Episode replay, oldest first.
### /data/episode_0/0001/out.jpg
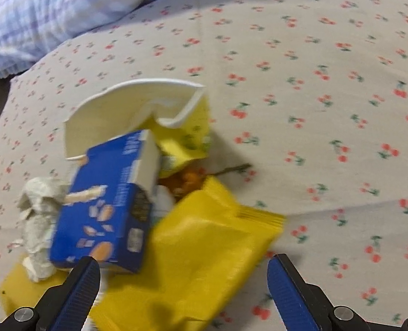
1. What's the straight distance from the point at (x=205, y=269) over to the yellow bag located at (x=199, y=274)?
Straight line: 0.5 centimeters.
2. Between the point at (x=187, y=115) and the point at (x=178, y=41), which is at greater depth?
The point at (x=178, y=41), I'd say.
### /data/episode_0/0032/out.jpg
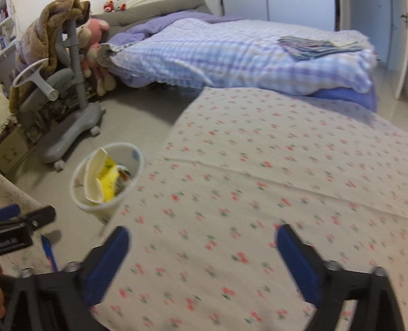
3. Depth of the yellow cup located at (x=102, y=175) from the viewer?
Roughly 36.4 centimeters.
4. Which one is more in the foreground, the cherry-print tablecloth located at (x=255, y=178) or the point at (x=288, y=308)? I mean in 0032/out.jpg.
Looks like the point at (x=288, y=308).
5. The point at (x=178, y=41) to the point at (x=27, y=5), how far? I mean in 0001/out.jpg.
Somewhere around 41.7 centimeters.
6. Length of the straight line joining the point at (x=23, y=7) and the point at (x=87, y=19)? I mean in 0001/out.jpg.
That's roughly 25.4 centimeters.
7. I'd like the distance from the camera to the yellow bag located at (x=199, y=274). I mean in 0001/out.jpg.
Depth: 14.5 centimeters.
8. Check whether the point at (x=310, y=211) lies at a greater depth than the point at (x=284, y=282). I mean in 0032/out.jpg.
yes
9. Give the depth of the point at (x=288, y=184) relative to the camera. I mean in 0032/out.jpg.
Its depth is about 26.7 centimeters.
